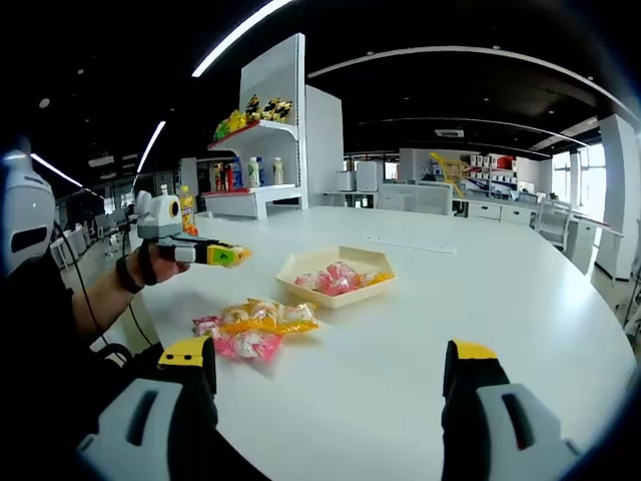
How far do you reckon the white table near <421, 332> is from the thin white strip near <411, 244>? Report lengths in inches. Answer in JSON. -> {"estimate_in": 14.8}
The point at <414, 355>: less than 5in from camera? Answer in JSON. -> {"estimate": false}
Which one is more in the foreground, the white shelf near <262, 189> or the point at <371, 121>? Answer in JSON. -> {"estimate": "white shelf near <262, 189>"}
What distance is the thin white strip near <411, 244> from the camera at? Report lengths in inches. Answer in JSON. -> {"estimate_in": 22.7}
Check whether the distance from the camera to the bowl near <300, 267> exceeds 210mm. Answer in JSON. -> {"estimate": true}
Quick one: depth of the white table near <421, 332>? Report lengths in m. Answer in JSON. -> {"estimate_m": 0.238}
